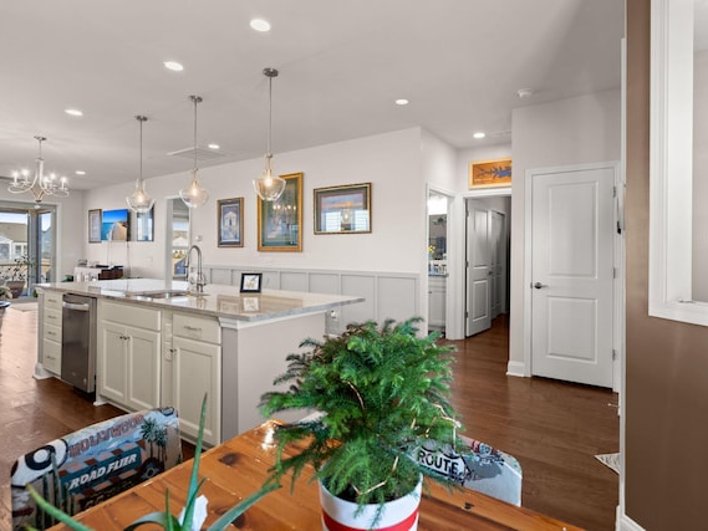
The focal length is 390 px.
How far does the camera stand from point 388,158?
4820 mm

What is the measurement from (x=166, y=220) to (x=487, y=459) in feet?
26.5

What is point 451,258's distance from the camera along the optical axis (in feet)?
17.8

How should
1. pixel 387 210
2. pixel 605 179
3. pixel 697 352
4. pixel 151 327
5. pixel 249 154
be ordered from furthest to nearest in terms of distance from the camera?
pixel 249 154 > pixel 387 210 > pixel 605 179 > pixel 151 327 > pixel 697 352

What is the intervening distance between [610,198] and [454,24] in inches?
81.9

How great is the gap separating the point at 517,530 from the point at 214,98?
4.20m

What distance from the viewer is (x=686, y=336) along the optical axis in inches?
57.5

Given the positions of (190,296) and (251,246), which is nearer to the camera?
(190,296)

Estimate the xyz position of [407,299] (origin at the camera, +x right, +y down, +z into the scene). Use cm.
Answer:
(64, 40, 466)

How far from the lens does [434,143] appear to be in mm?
4840

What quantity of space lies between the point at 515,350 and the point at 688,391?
101 inches

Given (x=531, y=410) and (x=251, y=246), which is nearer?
(x=531, y=410)

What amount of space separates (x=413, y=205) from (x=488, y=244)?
228cm

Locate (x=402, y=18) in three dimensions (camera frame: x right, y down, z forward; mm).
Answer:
(320, -1613, 2552)

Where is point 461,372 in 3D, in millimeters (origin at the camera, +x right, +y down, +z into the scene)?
(1116, 1110, 4038)

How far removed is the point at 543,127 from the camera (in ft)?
12.4

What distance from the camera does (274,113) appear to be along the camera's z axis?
14.1 ft

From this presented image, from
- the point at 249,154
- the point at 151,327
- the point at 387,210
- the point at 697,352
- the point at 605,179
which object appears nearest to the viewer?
the point at 697,352

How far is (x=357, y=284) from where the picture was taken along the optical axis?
5116 mm

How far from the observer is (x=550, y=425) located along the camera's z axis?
9.08 feet

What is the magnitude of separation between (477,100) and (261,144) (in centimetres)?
302

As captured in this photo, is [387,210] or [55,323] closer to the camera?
[55,323]

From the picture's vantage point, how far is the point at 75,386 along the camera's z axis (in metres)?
3.47
